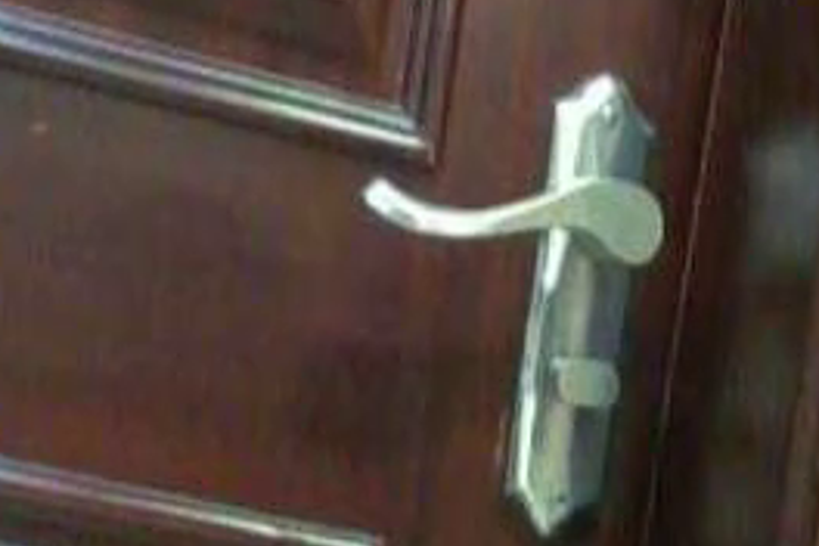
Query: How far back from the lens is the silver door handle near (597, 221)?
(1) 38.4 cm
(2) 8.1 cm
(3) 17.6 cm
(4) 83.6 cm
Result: 1
